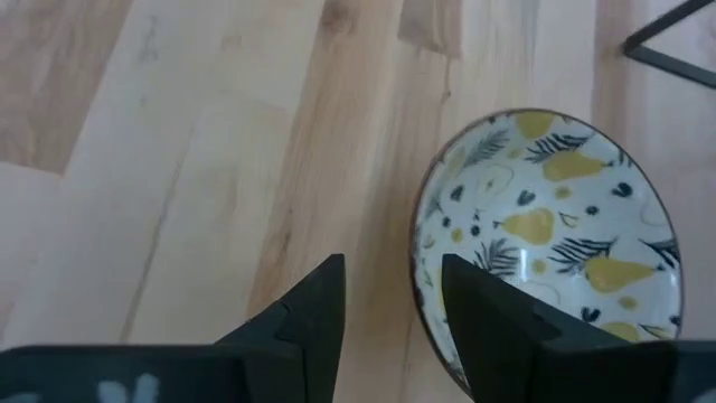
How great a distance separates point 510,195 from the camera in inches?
7.09

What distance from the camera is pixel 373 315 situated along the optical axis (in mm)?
172

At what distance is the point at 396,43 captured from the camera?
0.667 ft

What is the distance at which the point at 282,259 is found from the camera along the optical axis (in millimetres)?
167

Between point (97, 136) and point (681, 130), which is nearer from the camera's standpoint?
point (97, 136)

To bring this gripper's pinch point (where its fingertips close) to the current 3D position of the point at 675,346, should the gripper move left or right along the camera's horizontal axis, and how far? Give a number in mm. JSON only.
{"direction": "right", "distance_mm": 21}

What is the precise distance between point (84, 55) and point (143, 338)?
129 millimetres

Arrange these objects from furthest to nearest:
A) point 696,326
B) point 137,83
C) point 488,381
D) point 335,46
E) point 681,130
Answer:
point 681,130, point 696,326, point 335,46, point 137,83, point 488,381

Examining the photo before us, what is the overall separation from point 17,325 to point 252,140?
0.117 metres

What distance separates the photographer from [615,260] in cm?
16.5

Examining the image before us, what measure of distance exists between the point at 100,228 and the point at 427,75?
17.7cm

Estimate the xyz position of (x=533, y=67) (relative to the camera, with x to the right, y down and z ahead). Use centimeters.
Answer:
(10.7, -8.4, 22.3)

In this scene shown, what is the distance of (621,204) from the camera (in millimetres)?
161

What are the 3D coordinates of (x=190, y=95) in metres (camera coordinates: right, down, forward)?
(-0.080, -0.051, 0.171)

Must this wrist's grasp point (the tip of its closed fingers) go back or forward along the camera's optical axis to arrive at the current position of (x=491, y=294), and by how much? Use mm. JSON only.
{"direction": "back", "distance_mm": 32}

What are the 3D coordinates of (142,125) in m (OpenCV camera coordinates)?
(-0.099, -0.035, 0.164)

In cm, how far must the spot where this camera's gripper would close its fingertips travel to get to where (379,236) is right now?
7.1

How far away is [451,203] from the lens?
0.563 ft

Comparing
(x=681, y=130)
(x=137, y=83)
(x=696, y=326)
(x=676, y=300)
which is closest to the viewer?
(x=676, y=300)

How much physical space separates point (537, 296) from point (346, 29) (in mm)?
170

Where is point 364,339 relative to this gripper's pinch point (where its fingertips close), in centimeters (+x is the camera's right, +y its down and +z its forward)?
(-0.8, 4.5, 6.0)

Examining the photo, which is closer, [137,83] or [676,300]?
[676,300]

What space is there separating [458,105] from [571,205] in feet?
0.259

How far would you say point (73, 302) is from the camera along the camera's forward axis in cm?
14.5

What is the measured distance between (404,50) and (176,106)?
0.404 ft

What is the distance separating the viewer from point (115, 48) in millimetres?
168
